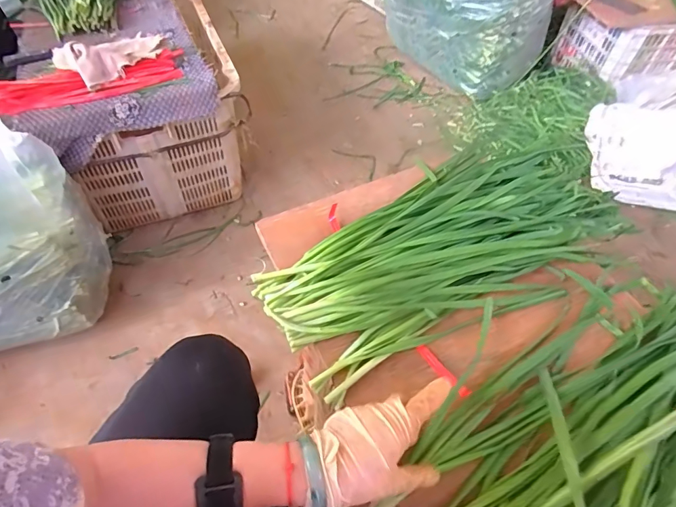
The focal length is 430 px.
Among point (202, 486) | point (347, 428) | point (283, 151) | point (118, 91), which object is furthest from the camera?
point (283, 151)

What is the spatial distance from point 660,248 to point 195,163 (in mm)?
1183

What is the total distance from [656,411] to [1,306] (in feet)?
3.274

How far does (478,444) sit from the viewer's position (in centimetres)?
45.6

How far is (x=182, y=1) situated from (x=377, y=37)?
2.779ft

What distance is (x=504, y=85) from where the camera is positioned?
1454 millimetres

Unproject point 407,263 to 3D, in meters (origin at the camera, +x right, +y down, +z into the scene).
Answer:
(0.087, 0.012, 0.555)

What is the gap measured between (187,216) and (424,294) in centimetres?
82.5

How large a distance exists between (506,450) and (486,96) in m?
1.308

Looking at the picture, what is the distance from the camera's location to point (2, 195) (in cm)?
67.6

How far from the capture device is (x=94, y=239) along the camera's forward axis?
89.7 centimetres

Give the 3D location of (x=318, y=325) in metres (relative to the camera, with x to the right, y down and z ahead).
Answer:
(-0.024, 0.085, 0.505)

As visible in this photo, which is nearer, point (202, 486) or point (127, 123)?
point (202, 486)

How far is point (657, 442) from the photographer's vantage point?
40.0 cm

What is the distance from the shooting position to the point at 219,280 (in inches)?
40.93

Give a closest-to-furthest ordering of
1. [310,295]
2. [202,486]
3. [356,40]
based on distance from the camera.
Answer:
[202,486]
[310,295]
[356,40]

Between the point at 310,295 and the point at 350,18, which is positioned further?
the point at 350,18

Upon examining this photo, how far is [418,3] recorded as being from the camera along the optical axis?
1.387 metres

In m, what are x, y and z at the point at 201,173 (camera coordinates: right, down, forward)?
(-0.345, -0.201, 1.061)

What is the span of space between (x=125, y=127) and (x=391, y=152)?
0.795 meters

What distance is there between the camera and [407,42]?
155.7 centimetres

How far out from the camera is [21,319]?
2.632 feet

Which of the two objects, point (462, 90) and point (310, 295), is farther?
point (462, 90)
